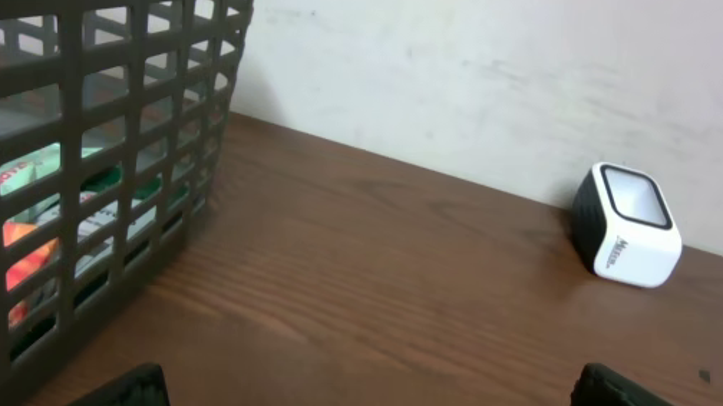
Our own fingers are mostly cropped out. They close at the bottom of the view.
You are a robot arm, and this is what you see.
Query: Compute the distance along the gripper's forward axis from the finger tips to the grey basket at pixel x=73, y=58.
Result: About 4.0in, forward only.
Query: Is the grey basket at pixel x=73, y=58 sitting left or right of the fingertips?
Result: Left!
